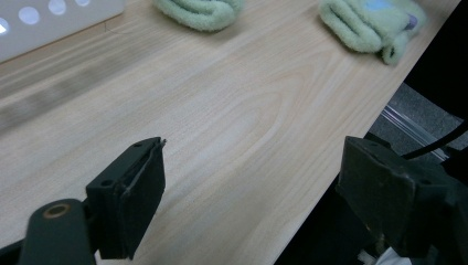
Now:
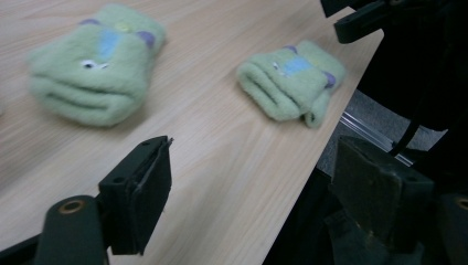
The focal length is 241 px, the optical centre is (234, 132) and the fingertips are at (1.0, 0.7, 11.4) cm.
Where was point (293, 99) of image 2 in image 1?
[375, 30]
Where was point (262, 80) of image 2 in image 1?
[345, 11]
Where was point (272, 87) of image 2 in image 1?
[355, 18]
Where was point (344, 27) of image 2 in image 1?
out of view
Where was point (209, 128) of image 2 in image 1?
[293, 50]
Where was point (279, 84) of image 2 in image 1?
[363, 15]
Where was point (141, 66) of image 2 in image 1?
out of view
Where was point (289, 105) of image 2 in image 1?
[372, 34]
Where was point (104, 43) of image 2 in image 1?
out of view
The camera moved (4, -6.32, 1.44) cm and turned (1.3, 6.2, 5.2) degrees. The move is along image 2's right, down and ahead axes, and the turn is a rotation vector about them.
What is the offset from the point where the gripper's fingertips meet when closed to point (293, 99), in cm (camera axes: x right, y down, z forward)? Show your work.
Match in image 1: (375, 30)
Lens distortion: small
Without the rotation = (375, 30) rotated by (-1.3, -6.2, -5.2) degrees = (332, 31)
Disparity in y = 31 - 99 = -68 px
Pixels from centre = 31 - 132 = -101 px
Depth = (focal length · move down - pixels from centre · move ahead) / disparity = (241 · (-6.32) - (-101) · 1.44) / (-68) = (-1523.12 - (-145.44)) / (-68) = -1377.68 / (-68) = 20.3 cm
Right of the camera = (x - centre x) · depth / focal length = (293 - 234) · 20.3 / 241 = 5.0 cm
Down from the camera = (y - centre y) · depth / focal length = (99 - 132) · 20.3 / 241 = -2.8 cm
Offset = (right, down, depth) - fingertips = (5.0, -2.8, 20.3) - (1.0, 0.7, 11.4) = (4.0, -3.5, 8.9) cm
Between the fingers? no
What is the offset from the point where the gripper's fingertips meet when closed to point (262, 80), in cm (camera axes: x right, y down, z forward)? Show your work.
Match in image 1: (345, 11)
Lens distortion: small
Without the rotation = (345, 11) rotated by (-1.3, -6.2, -5.2) degrees = (303, 14)
Disparity in y = 14 - 80 = -66 px
Pixels from centre = 14 - 132 = -118 px
Depth = (focal length · move down - pixels from centre · move ahead) / disparity = (241 · (-6.32) - (-118) · 1.44) / (-66) = (-1523.12 - (-169.92)) / (-66) = -1353.2 / (-66) = 20.5 cm
Right of the camera = (x - centre x) · depth / focal length = (262 - 234) · 20.5 / 241 = 2.4 cm
Down from the camera = (y - centre y) · depth / focal length = (80 - 132) · 20.5 / 241 = -4.4 cm
Offset = (right, down, depth) - fingertips = (2.4, -4.4, 20.5) - (1.0, 0.7, 11.4) = (1.4, -5.1, 9.1) cm
Between the fingers? no
